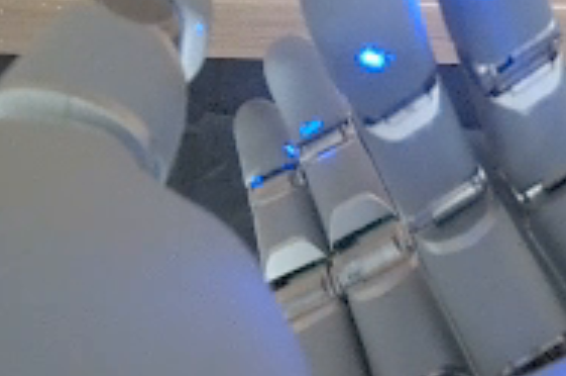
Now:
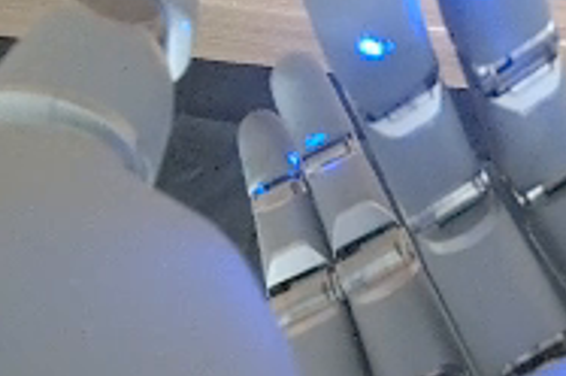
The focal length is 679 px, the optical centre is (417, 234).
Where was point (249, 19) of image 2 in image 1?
[254, 14]
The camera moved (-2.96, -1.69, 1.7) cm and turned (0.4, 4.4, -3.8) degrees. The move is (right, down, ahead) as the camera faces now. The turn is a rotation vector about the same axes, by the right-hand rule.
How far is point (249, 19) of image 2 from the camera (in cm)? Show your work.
In image 1: (254, 14)
Lens distortion: small, but non-square pixels can throw off triangulation
Depth by eye ≈ 47.9 cm
